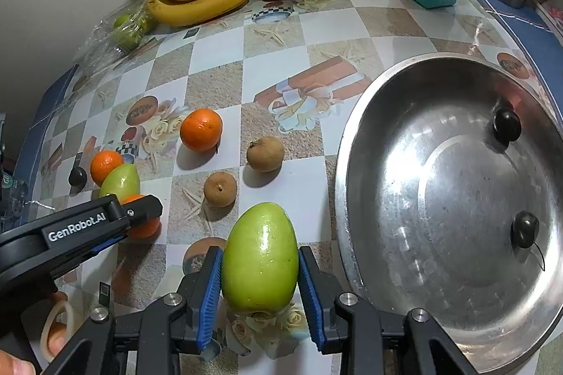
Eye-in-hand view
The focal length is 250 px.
How wide is the green mango @ (259, 275) where the fingers would close on it? Measure in millimetres. A rough figure will do. Answer: 34 millimeters
From this vantage point, how far off is the steel bowl? Measure in millimetres. A rough figure will do. Answer: 141 millimeters
Let me know the depth of the green mango @ (259, 275). Measure in millimetres. A rough figure will do. Answer: 96 millimeters
